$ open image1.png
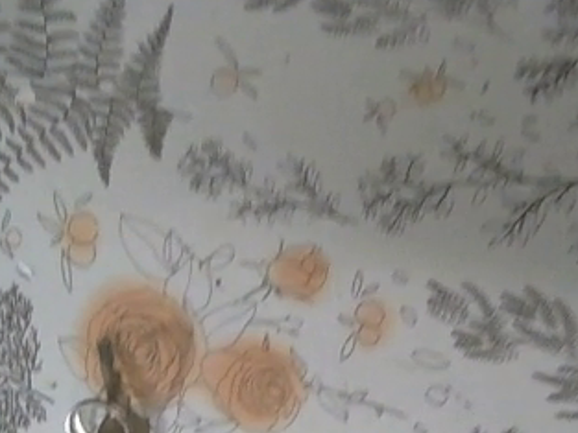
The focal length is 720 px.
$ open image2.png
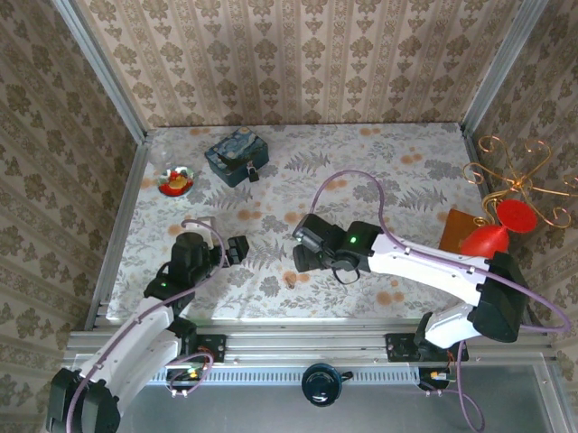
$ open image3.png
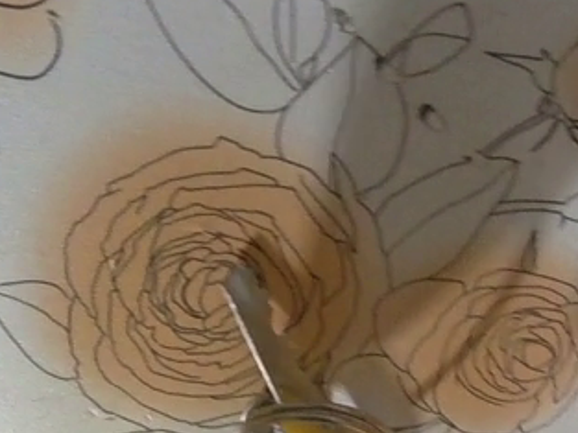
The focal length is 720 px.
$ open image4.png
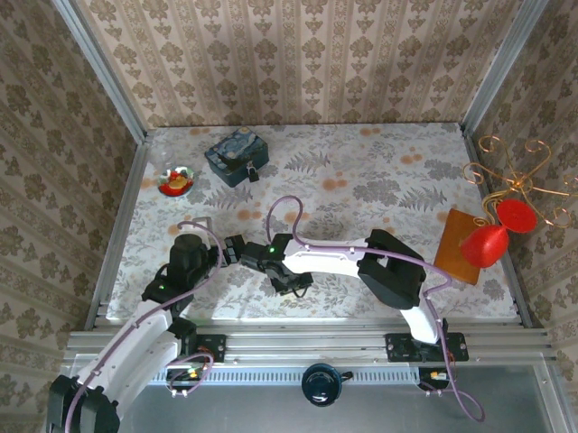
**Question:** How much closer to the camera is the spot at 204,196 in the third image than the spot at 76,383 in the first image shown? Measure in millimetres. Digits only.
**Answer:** 148

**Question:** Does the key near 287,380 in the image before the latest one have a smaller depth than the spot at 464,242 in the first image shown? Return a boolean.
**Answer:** true

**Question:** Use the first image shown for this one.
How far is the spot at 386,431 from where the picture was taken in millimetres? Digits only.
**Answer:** 220

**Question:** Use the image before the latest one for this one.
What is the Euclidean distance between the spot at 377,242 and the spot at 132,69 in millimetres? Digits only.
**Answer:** 36

